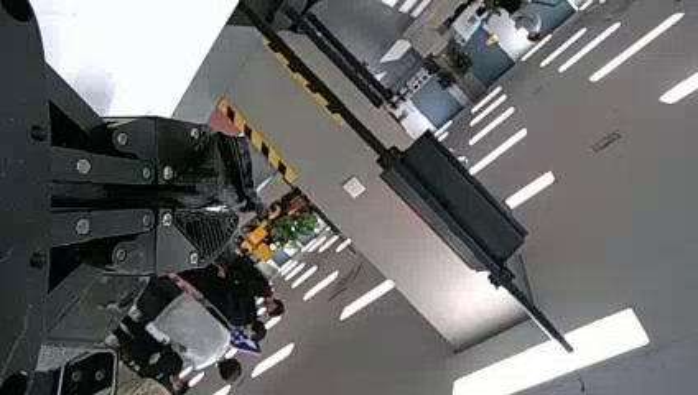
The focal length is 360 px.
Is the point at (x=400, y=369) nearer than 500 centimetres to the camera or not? yep
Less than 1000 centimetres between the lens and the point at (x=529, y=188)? yep
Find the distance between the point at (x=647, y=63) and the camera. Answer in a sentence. The point at (x=647, y=63) appears at a camera distance of 446 centimetres.
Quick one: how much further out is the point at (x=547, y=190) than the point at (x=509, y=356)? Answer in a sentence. The point at (x=547, y=190) is more remote from the camera than the point at (x=509, y=356) by 145 centimetres.
